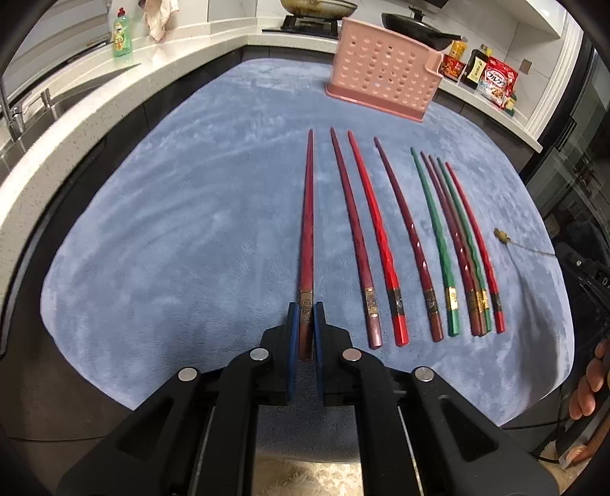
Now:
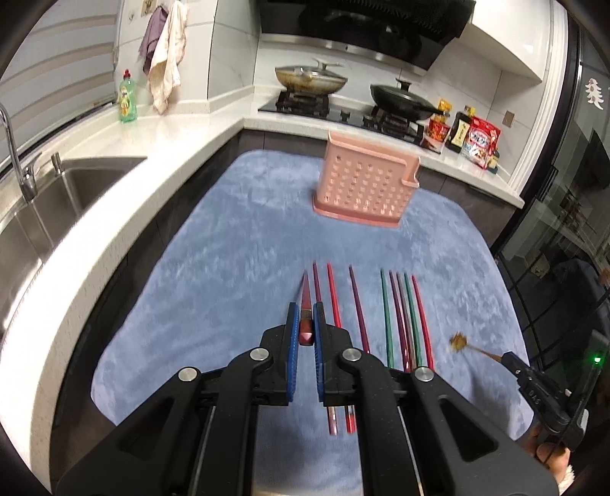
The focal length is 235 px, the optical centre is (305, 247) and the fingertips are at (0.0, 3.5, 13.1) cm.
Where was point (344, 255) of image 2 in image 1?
[366, 129]
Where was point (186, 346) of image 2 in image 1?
[154, 214]
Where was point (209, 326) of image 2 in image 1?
[190, 187]
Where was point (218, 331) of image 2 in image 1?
[201, 192]
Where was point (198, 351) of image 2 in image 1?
[168, 218]
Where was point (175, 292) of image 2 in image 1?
[153, 160]
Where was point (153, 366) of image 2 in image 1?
[106, 246]
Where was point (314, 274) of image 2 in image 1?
[332, 138]
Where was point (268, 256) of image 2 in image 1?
[274, 121]
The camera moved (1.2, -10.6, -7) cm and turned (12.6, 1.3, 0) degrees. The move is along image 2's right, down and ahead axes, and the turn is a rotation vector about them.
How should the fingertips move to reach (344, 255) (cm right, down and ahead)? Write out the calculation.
Same point in image 1: (366, 129)
Lens distortion: too large to triangulate
Estimated depth ≈ 38.1 cm
Right of the camera = (x − centre x) × depth ÷ focal length = (344 − 305) × 38.1 ÷ 235 = 6.3 cm
Down from the camera = (y − centre y) × depth ÷ focal length = (255 − 247) × 38.1 ÷ 235 = 1.3 cm
Offset = (right, down, depth) − fingertips = (6.3, 1.3, 38.1) − (0.0, 3.5, 13.1) = (6.3, -2.2, 25.0) cm
If I closed now, would that point be between the fingertips? no
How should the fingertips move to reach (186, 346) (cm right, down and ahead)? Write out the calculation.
Same point in image 1: (154, 214)
Lens distortion: too large to triangulate
Estimated depth ≈ 22.9 cm
Right of the camera ≈ -13.8 cm
Down from the camera ≈ 11.5 cm
Offset = (right, down, depth) − fingertips = (-13.8, 11.5, 22.9) − (0.0, 3.5, 13.1) = (-13.8, 8.0, 9.8) cm
If I closed now, would that point be between the fingertips? no
